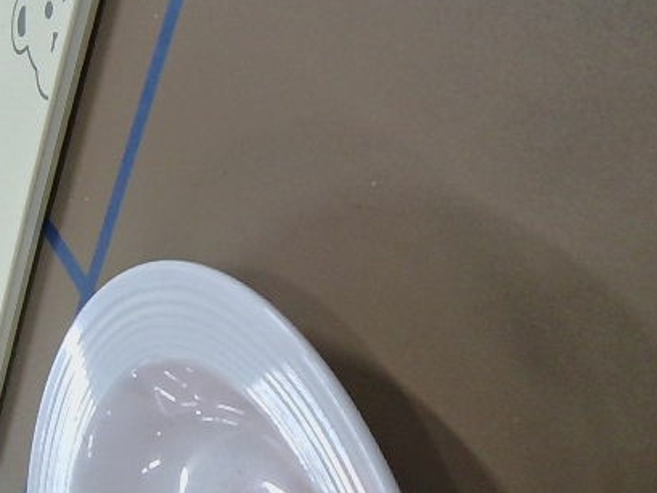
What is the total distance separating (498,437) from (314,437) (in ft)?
0.140

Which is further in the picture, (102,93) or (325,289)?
(102,93)

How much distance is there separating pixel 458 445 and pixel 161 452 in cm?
11.8

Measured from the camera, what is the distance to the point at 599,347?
157 mm

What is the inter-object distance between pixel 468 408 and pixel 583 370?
0.106ft

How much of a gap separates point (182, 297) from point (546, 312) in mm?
103

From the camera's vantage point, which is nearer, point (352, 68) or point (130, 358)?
point (352, 68)

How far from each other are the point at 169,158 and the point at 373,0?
0.376 ft

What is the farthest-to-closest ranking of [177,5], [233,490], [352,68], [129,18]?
1. [129,18]
2. [177,5]
3. [233,490]
4. [352,68]

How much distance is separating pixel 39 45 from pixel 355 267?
0.260m

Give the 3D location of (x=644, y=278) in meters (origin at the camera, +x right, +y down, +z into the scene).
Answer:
(0.062, 0.006, 0.150)

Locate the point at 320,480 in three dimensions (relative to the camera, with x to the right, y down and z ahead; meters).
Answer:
(-0.002, 0.054, 0.170)

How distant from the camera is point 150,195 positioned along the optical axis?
29.8 centimetres

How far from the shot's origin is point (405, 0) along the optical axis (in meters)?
0.197

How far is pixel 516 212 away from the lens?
0.172 meters

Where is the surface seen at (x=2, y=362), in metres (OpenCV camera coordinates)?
(-0.179, 0.064, 0.400)

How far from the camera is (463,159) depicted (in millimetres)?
183

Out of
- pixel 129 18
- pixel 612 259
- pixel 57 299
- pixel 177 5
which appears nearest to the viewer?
pixel 612 259

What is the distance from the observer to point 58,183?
14.46 inches

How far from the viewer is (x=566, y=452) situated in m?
0.162

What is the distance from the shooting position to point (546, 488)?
16.5 centimetres

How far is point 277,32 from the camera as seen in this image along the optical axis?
0.781 feet

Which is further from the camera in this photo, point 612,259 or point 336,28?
point 336,28
